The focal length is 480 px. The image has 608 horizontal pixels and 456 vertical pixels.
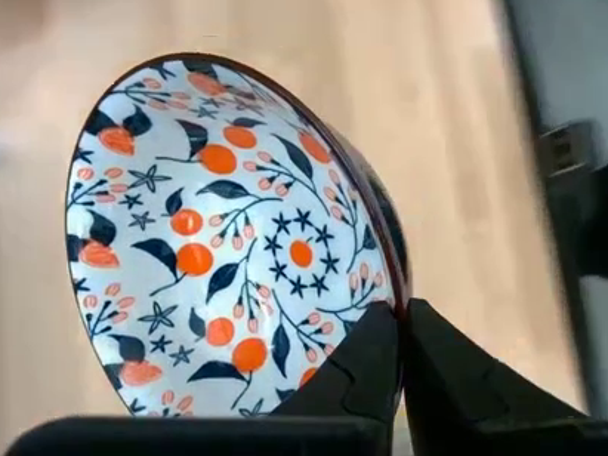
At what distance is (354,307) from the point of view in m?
0.144

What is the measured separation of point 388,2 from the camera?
0.482 metres

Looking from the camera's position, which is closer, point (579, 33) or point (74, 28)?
point (74, 28)

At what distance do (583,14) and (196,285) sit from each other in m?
1.870

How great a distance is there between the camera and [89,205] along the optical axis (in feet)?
0.557

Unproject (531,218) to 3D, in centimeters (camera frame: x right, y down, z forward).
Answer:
(23.4, -1.0, 47.0)

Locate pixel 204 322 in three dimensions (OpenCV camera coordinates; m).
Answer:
(-0.034, 0.033, 0.172)

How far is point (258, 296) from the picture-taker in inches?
6.58

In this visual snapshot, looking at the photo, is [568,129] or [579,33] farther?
[579,33]

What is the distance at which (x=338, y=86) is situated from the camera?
0.450 meters

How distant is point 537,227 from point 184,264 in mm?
407

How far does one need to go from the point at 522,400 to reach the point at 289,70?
421 mm

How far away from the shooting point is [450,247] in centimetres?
44.3

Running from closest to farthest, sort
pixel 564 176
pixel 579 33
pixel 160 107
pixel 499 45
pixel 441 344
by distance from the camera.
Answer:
pixel 441 344 → pixel 160 107 → pixel 564 176 → pixel 499 45 → pixel 579 33

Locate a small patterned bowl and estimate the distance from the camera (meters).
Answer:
(232, 240), 0.170 meters

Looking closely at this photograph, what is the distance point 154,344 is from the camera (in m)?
0.171

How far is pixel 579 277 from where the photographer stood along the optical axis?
1.533ft

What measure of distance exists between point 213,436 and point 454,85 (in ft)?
1.639
